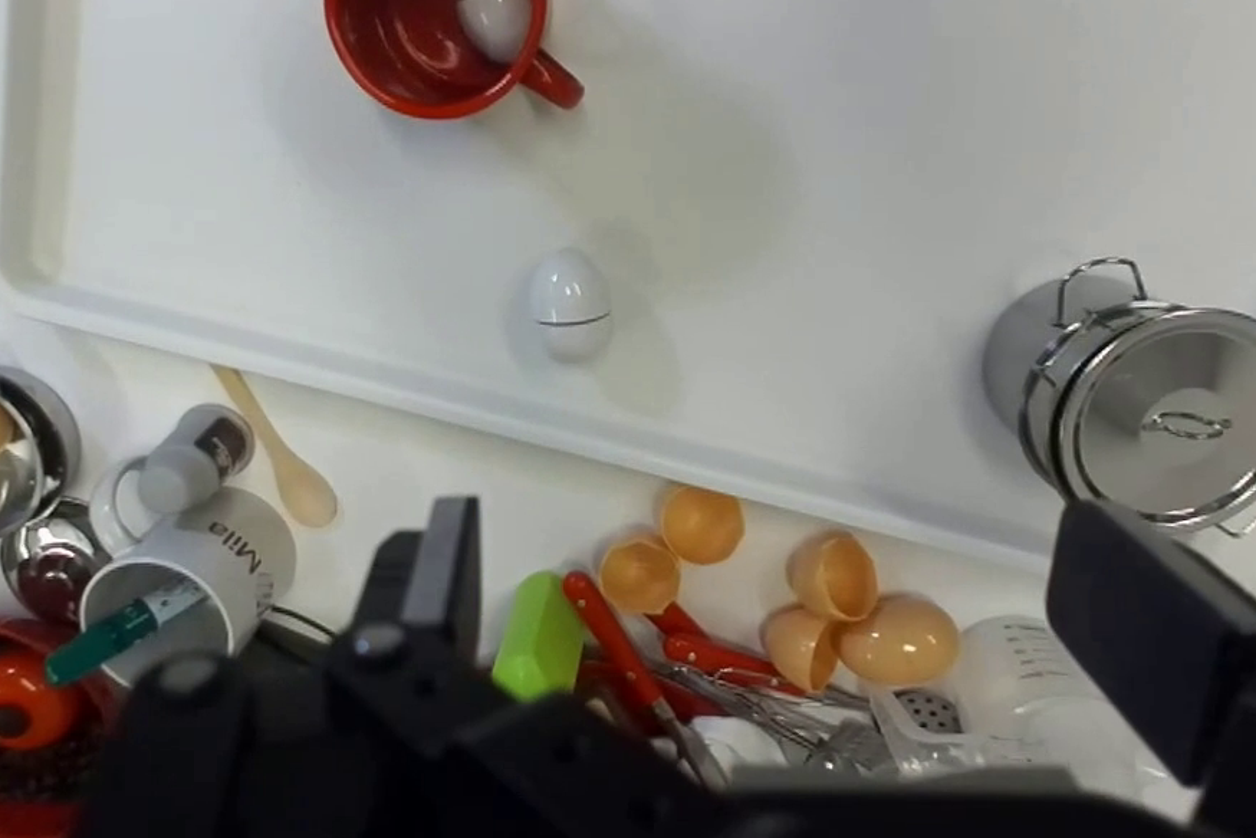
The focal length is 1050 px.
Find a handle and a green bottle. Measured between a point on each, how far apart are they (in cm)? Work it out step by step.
Handle: pixel (552, 79), depth ≈ 44.8 cm
Green bottle: pixel (536, 637), depth ≈ 52.3 cm
Gap across the image ≈ 25.3 cm
Depth gap = 52.3 - 44.8 = 7.5 cm
Total distance = sqrt(gap across the image^2 + depth gap^2) = sqrt(25.3^2 + 7.5^2) = 26.4 cm
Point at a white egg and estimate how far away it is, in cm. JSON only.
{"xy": [571, 304], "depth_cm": 50.1}
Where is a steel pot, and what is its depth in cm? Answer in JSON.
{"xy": [1153, 394], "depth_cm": 42.6}
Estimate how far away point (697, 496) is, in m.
0.545
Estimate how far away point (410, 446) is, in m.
0.582
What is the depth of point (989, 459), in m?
0.535
